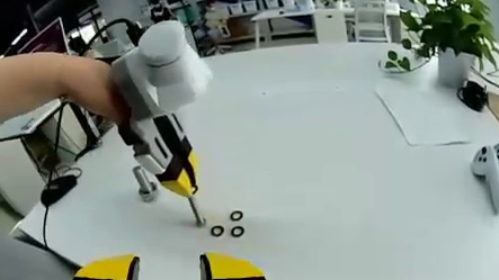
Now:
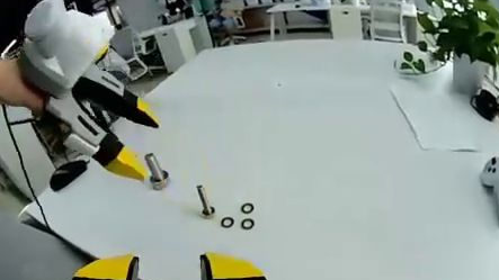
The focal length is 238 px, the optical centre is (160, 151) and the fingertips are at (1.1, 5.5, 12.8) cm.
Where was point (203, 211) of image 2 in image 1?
[195, 221]
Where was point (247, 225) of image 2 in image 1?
[237, 233]
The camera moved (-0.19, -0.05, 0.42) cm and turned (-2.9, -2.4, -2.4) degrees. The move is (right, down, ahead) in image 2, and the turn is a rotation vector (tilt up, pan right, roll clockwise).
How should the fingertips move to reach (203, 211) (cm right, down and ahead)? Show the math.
Match in image 1: (195, 221)
Lens distortion: small
With the camera's turn undone = (195, 221) rotated by (2.9, 2.4, 2.4) degrees = (202, 210)
Disparity in x = 202 - 203 = -1 px, too small to triangulate
Depth by eye ≈ 33.7 cm
Right of the camera ≈ 6.2 cm
Down from the camera ≈ 8.9 cm
From the fingertips = (right, down, depth) - fingertips = (6.2, 8.9, 33.7) - (1.1, 5.5, 12.8) = (5.1, 3.4, 20.9) cm
Between the fingers? no
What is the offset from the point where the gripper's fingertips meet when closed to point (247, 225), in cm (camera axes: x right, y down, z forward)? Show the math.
Match in image 1: (237, 233)
Lens distortion: small
With the camera's turn undone = (237, 233) rotated by (2.9, 2.4, 2.4) degrees = (244, 224)
Disparity in x = 244 - 247 = -3 px, too small to triangulate
Depth by eye ≈ 29.7 cm
Right of the camera ≈ 11.9 cm
Down from the camera ≈ 10.2 cm
From the fingertips = (right, down, depth) - fingertips = (11.9, 10.2, 29.7) - (1.1, 5.5, 12.8) = (10.8, 4.7, 16.9) cm
Between the fingers? no
